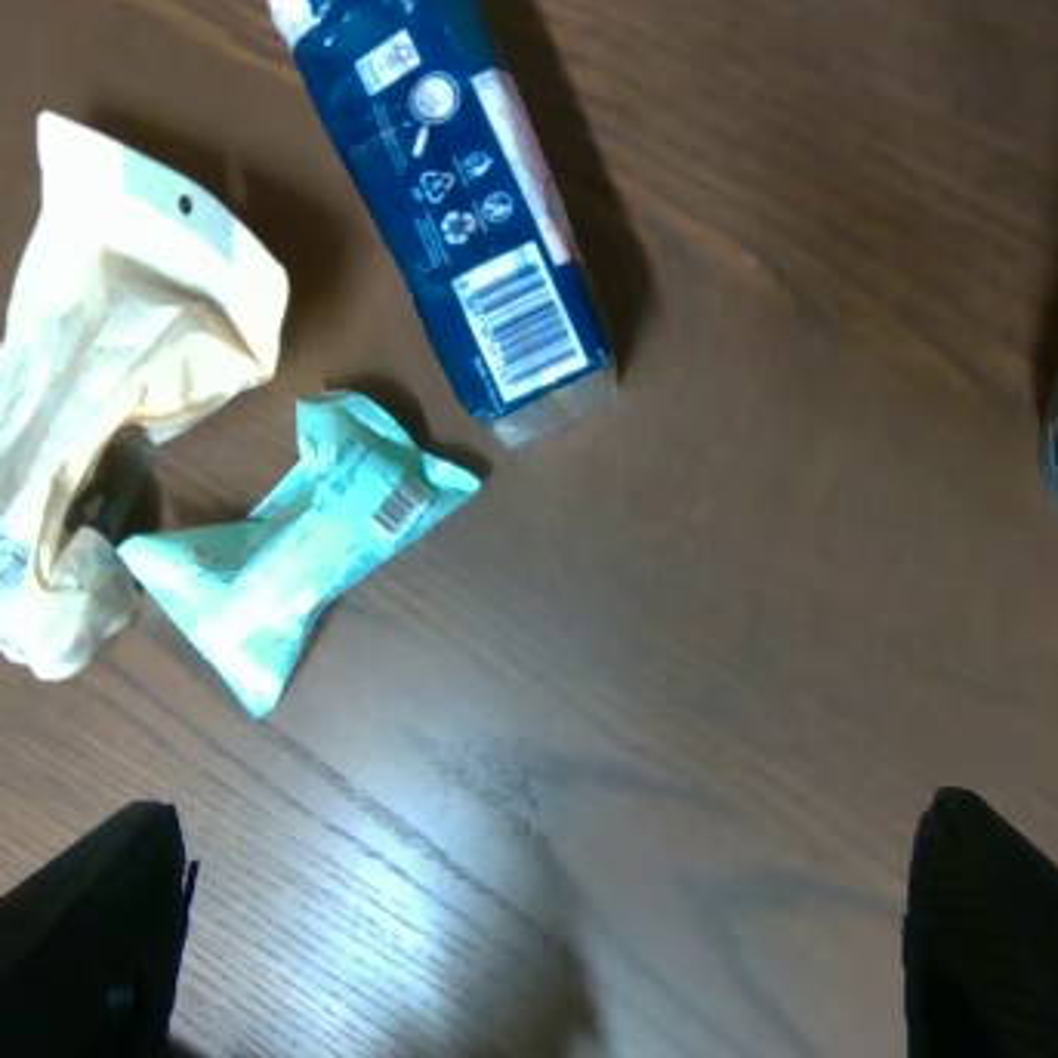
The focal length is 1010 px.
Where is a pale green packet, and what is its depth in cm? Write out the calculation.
Position in the image: (248, 578)
Endpoints: (188, 635), (390, 418)
Size in the image = √((390 − 188)² + (635 − 418)²) = 296 px
Actual size ≈ 11.4 cm
Distance from the camera = focal length × actual size / size in the image = 1010 × 11.4 / 296 = 38.9 cm
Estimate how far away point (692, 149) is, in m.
0.399
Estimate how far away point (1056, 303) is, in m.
0.373
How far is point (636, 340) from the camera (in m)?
0.400
